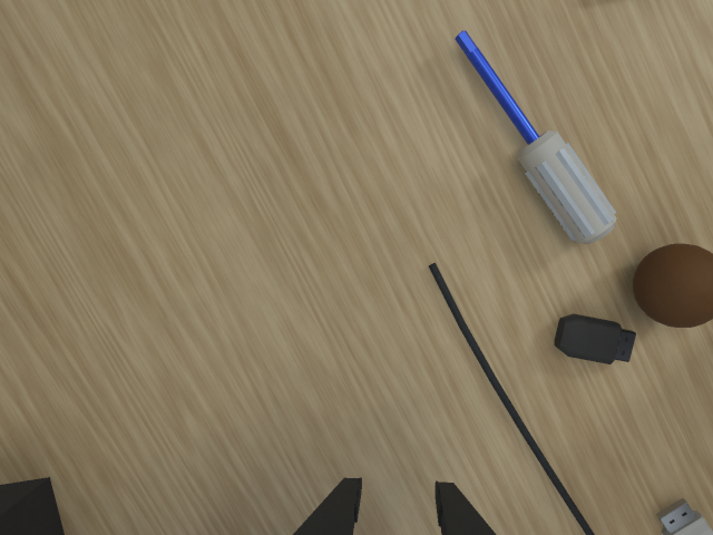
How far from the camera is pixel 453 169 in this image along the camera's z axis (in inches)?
9.58

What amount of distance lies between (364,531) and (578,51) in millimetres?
273

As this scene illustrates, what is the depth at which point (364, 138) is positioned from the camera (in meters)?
0.245

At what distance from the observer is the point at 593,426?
253mm

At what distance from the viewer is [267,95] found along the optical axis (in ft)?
0.807

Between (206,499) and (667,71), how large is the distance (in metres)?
0.326

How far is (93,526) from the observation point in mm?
280

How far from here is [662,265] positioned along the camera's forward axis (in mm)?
212

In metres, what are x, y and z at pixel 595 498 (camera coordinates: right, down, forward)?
(0.130, 0.125, 0.257)

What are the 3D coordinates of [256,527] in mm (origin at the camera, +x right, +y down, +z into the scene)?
(-54, 143, 273)

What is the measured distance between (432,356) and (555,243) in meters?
0.086

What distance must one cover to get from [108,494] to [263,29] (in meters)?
0.259

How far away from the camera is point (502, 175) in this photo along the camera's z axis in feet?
0.793

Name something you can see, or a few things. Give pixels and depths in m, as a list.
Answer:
- plug (594, 339): 0.235 m
- screwdriver (550, 164): 0.219 m
- ball (681, 285): 0.205 m

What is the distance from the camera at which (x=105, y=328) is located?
266mm
